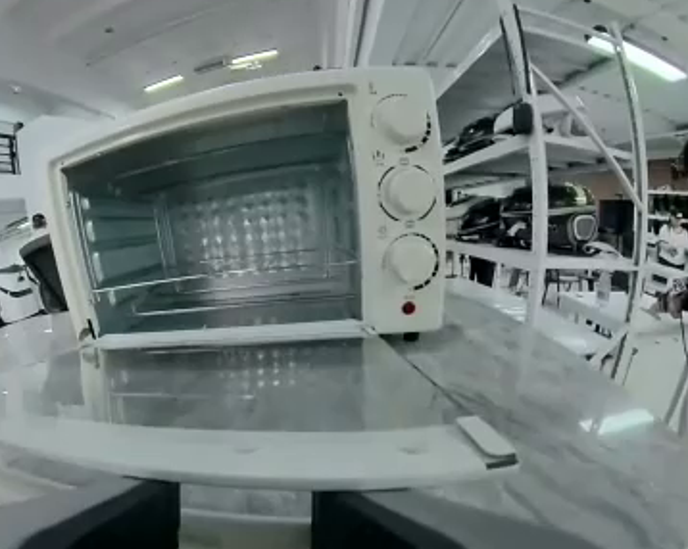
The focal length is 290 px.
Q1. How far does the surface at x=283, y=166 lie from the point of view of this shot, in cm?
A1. 44.0 cm or so.

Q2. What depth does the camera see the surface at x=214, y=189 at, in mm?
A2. Depth: 467 mm.

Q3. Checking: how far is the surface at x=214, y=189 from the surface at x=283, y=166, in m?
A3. I get 0.132 m.

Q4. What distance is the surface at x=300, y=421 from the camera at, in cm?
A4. 18.1 cm.

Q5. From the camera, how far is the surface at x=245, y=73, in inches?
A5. 243.0 in from the camera.

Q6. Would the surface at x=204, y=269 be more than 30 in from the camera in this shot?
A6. No.

